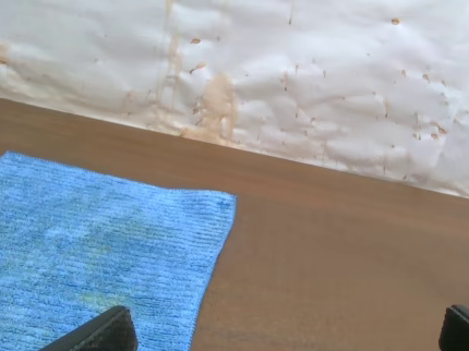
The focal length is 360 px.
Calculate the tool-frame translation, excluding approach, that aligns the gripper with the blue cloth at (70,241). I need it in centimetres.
Shift 21.6cm left and 11.6cm down.
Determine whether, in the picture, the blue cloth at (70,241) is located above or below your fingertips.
In the picture, the blue cloth at (70,241) is above the fingertips.
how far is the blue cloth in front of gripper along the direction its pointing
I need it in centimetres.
I'd say 20.1cm.
